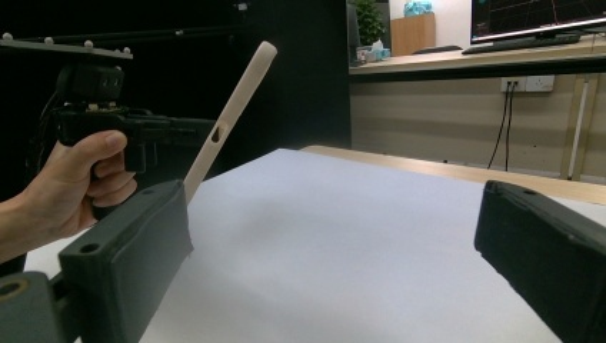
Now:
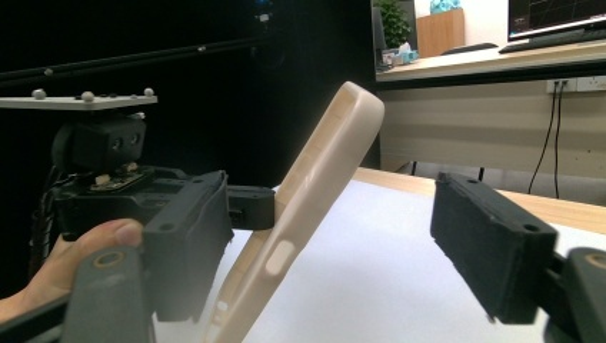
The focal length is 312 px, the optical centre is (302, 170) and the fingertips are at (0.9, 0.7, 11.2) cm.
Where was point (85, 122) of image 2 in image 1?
[83, 63]
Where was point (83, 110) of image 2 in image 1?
[84, 53]
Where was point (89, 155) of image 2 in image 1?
[85, 86]
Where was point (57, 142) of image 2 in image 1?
[62, 75]
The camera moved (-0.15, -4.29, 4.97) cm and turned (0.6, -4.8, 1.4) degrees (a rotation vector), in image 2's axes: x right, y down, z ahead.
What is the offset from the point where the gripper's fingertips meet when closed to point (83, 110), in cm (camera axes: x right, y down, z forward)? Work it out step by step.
Same point in image 1: (84, 53)
Lens distortion: small
Without the rotation = (84, 53) rotated by (-0.6, 4.8, -1.4) degrees = (119, 67)
Shift in y = 67 - 110 = -43 px
Pixels from centre = 67 - 170 = -103 px
Depth = (focal length * move down - pixels from centre * move ahead) / shift = (312 * (-4.29) - (-103) * 4.97) / (-43) = (-1338.48 - (-511.91)) / (-43) = -826.57 / (-43) = 19.2 cm
Right of the camera: about -13.6 cm
Down from the camera: about -3.7 cm
From the fingertips = (right, down, depth) - fingertips = (-13.6, -3.7, 19.2) - (0.9, 0.7, 11.2) = (-14.5, -4.4, 8.0) cm
Would closing now pinch that exact spot? no
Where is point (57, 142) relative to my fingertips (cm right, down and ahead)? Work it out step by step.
Same point in image 1: (62, 75)
Lens distortion: small
Without the rotation = (62, 75) rotated by (-0.6, 4.8, -1.4) degrees = (100, 89)
Shift in y = 89 - 142 = -53 px
Pixels from centre = 89 - 170 = -81 px
Depth = (focal length * move down - pixels from centre * move ahead) / shift = (312 * (-4.29) - (-81) * 4.97) / (-53) = (-1338.48 - (-402.57)) / (-53) = -935.91 / (-53) = 17.7 cm
Right of the camera: about -14.1 cm
Down from the camera: about -1.6 cm
From the fingertips = (right, down, depth) - fingertips = (-14.1, -1.6, 17.7) - (0.9, 0.7, 11.2) = (-15.0, -2.3, 6.5) cm
Would closing now pinch that exact spot? no
